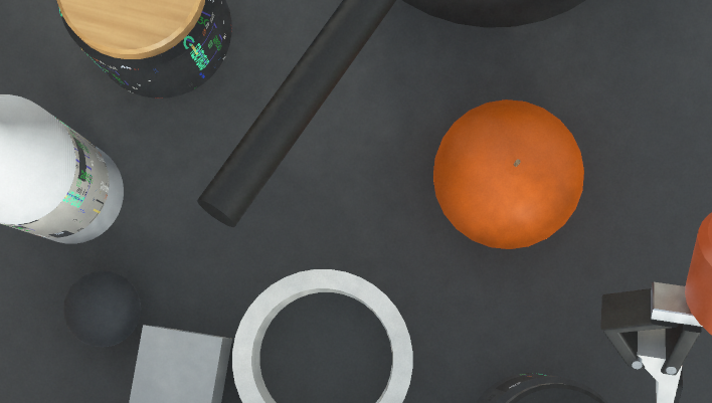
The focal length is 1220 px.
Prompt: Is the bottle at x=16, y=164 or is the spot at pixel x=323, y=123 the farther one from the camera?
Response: the spot at pixel x=323, y=123

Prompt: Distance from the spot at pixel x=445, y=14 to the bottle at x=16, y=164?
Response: roughly 0.278 m

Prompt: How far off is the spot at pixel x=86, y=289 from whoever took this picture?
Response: roughly 0.664 m

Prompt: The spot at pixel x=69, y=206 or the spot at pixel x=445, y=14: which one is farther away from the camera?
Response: the spot at pixel x=445, y=14

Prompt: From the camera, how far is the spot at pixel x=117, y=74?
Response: roughly 0.661 m

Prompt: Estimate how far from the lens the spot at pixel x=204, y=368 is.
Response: roughly 0.652 m

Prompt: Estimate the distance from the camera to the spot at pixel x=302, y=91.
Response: roughly 0.581 m

